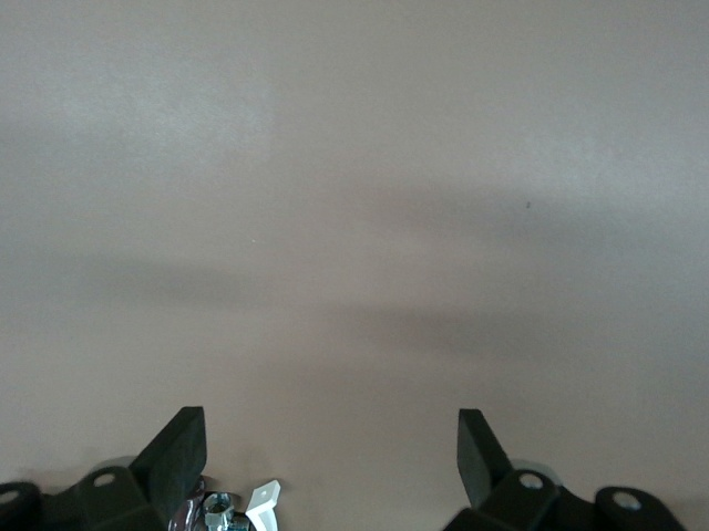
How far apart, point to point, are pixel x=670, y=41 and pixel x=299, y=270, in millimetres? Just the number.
304
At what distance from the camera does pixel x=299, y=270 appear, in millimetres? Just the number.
324
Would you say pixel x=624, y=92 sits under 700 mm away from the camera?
Yes.
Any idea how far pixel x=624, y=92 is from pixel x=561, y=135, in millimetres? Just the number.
51
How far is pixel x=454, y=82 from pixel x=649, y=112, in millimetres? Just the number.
143
